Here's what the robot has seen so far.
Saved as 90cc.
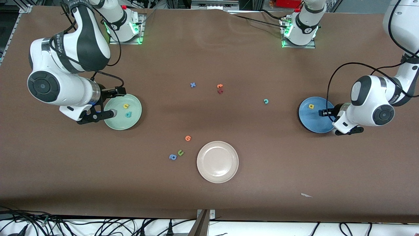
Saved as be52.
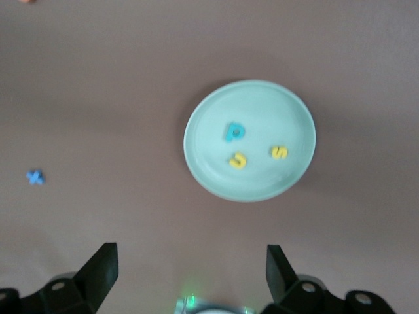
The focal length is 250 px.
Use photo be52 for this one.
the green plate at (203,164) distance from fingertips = 0.261 m
